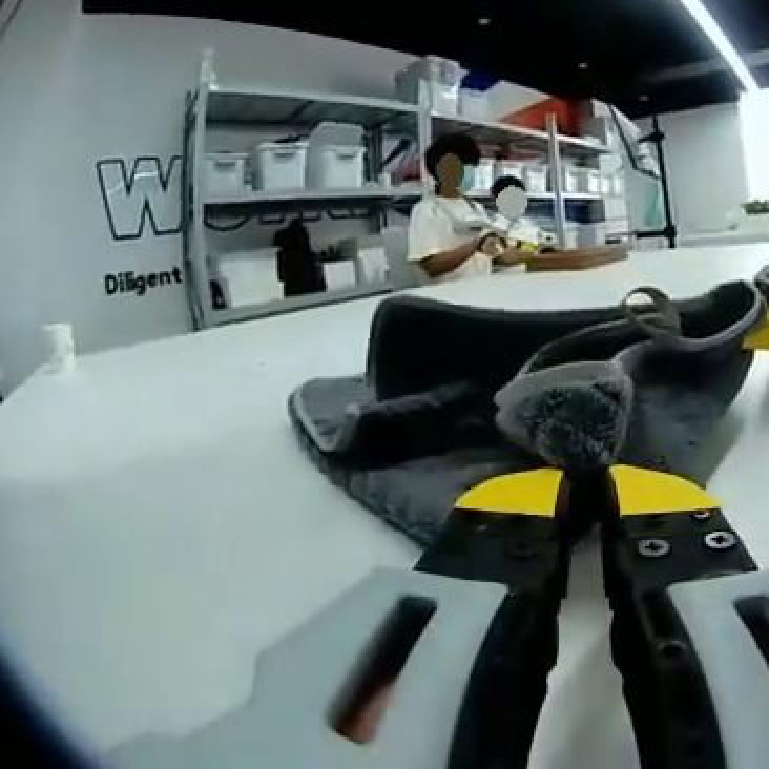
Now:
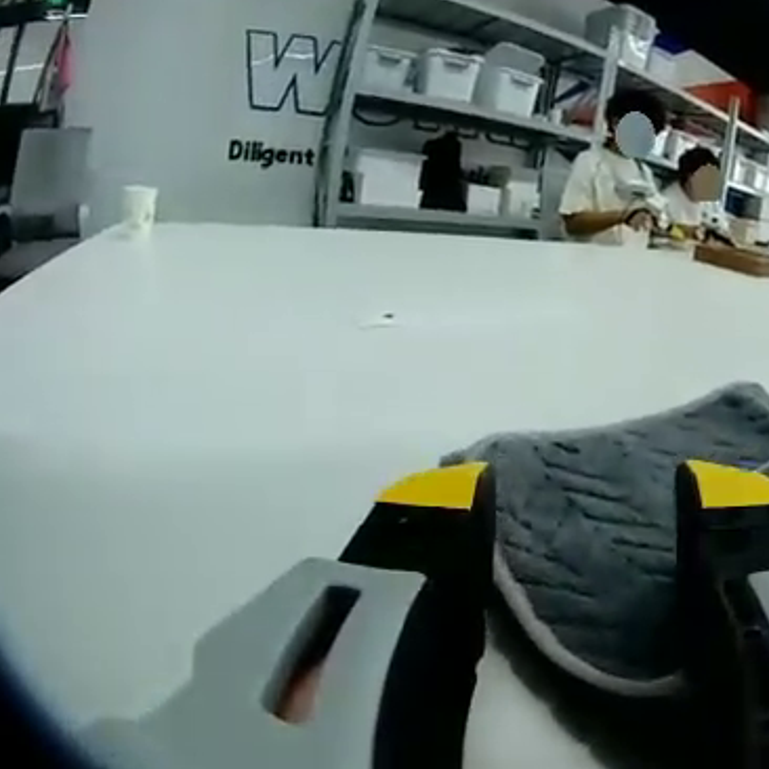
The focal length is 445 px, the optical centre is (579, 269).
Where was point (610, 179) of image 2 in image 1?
[447, 221]
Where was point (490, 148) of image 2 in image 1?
[334, 224]
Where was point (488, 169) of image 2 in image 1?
[337, 244]
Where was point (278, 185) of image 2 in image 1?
[155, 309]
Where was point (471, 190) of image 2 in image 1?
[326, 268]
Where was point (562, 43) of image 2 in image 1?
[376, 108]
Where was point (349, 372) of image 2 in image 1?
[246, 393]
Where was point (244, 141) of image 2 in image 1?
[117, 274]
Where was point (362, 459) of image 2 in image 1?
[258, 421]
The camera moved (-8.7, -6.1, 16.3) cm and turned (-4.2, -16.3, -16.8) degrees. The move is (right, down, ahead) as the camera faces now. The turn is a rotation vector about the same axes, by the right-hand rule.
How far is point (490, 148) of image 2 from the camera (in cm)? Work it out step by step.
In image 1: (334, 224)
Lens distortion: too large to triangulate
Depth by eye ≈ 287.0 cm
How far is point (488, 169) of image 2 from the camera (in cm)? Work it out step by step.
In image 1: (337, 244)
Lens distortion: too large to triangulate
Depth by eye ≈ 282.4 cm
